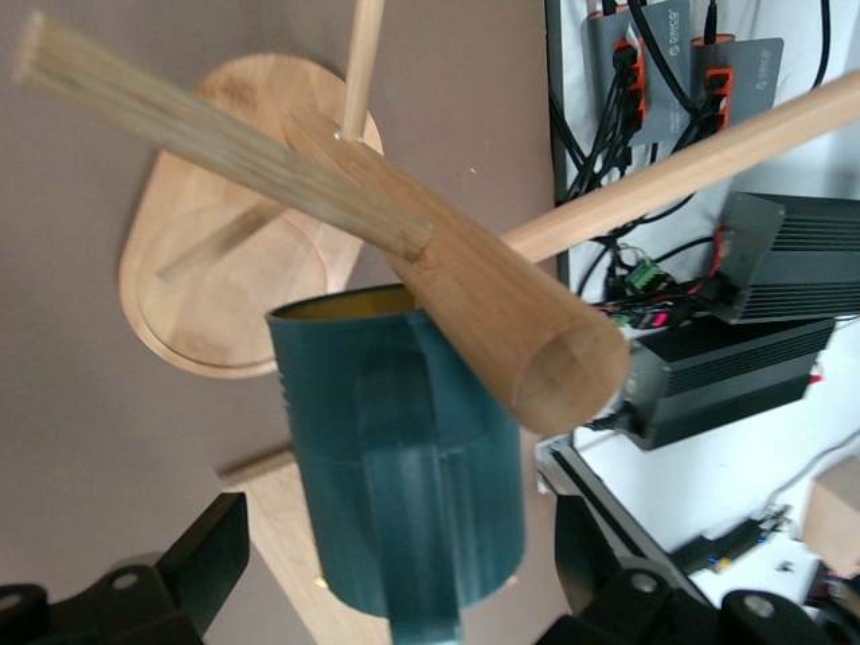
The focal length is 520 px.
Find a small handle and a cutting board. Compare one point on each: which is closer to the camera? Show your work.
Small handle: pixel (398, 433), depth ≈ 12.7 cm
Cutting board: pixel (217, 254), depth ≈ 22.4 cm
Comparison: 12.7 < 22.4
Answer: small handle
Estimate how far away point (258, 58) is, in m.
0.29
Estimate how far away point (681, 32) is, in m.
0.34
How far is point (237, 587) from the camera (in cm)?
49.3
